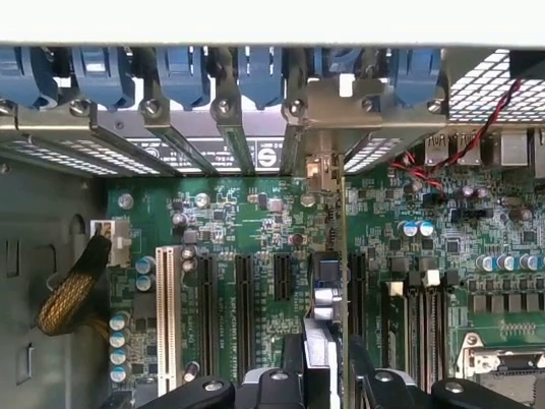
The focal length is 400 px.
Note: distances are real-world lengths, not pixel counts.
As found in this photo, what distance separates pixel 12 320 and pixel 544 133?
0.830 ft

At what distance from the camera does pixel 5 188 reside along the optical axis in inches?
6.00

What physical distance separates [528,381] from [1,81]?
0.901ft

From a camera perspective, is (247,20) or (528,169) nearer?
(247,20)

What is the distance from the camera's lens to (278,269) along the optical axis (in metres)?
0.214

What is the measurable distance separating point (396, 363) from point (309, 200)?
103mm

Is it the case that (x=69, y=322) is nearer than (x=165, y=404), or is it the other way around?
(x=165, y=404)

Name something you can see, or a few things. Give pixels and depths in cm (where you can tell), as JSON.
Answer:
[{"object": "green motherboard", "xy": [455, 230], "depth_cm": 22.3}, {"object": "gpu", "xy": [325, 310]}]

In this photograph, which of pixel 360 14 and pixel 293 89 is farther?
pixel 293 89

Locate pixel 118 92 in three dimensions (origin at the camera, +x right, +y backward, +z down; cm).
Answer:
(-3.9, -10.5, -2.9)

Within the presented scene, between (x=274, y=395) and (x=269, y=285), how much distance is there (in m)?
0.128

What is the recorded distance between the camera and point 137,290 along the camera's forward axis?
219mm

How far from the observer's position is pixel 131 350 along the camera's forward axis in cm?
21.6

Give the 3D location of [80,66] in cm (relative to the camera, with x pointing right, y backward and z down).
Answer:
(-4.7, -10.2, -3.4)

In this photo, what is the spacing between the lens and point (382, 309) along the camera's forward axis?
0.220 meters

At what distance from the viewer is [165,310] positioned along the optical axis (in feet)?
0.684

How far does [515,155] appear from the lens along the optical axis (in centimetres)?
19.8

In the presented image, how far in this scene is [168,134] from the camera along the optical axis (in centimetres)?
12.9
